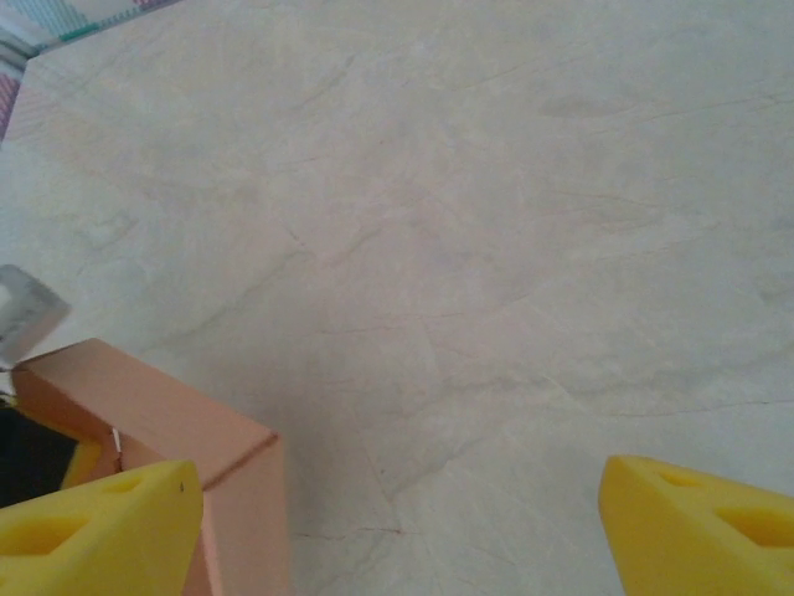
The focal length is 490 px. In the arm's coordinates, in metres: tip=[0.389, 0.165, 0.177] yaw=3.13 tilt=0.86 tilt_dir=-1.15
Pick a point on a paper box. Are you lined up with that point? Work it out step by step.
Paper box: pixel (87, 388)
Where the gripper would land if lowered straight down: (549, 462)
Error right in the image ≈ -0.193 m
Error up in the image ≈ 0.037 m
Image right, in the arm's axes = (cos(yaw), sin(yaw)) = (cos(3.13), sin(3.13)) = (-1.000, 0.012)
Image up, in the arm's axes = (-sin(yaw), cos(yaw)) = (-0.012, -1.000)
Move = error right × image right + error up × image up = -0.193 × (-1.000, 0.012) + 0.037 × (-0.012, -1.000) = (0.193, -0.039) m
Target = tip + move = (0.389, 0.165) + (0.193, -0.039) = (0.582, 0.126) m
Distance to move = √(0.193² + (-0.039)²) = 0.197 m
Lined up (within 0.02 m)? 0.197 ≥ 0.02, so no
